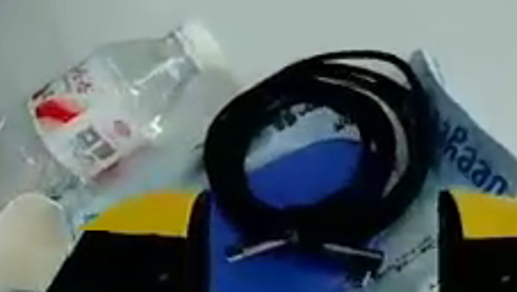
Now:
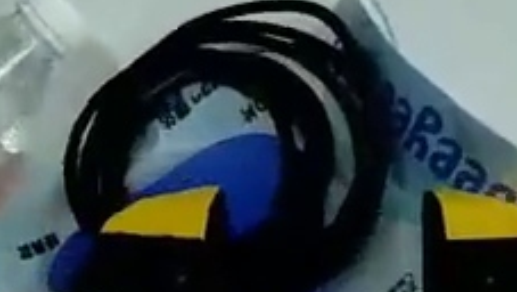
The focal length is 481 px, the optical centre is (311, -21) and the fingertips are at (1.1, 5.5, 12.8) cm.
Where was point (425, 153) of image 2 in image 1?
[455, 156]
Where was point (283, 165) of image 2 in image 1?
[361, 159]
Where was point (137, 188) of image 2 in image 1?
[252, 170]
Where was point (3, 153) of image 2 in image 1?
[142, 139]
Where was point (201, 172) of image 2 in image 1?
[296, 162]
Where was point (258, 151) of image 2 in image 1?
[341, 150]
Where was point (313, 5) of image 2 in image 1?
[392, 56]
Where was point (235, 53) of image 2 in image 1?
[333, 85]
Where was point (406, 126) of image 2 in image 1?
[445, 139]
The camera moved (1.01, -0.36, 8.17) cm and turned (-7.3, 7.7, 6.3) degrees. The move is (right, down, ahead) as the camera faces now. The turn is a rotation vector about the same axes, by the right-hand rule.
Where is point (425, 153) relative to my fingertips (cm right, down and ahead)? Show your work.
Same point in image 1: (455, 156)
Lens distortion: too large to triangulate
Depth by eye ≈ 12.7 cm
Right of the camera ≈ 3.2 cm
Down from the camera ≈ 4.9 cm
From the fingertips = (right, down, depth) - fingertips = (3.2, 4.9, 12.7) - (1.1, 5.5, 12.8) = (2.1, -0.6, -0.1) cm
Between the fingers? maybe
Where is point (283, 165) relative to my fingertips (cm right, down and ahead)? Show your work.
Same point in image 1: (361, 159)
Lens distortion: small
Corrected for the turn = (361, 159) rotated by (7.3, -7.7, -6.3) degrees = (311, 88)
Parallax in y = 88 - 165 = -77 px
Pixels from centre = 88 - (-21) = 109 px
Depth = (focal length · move down - pixels from centre · move ahead) / parallax = (481 · (-0.36) - 109 · 8.17) / (-77) = (-173.16 - 890.53) / (-77) = -1063.69 / (-77) = 13.8 cm
Right of the camera ≈ -0.9 cm
Down from the camera ≈ 5.6 cm
From the fingertips = (right, down, depth) - fingertips = (-0.9, 5.6, 13.8) - (1.1, 5.5, 12.8) = (-2.0, 0.1, 1.0) cm
Between the fingers? maybe
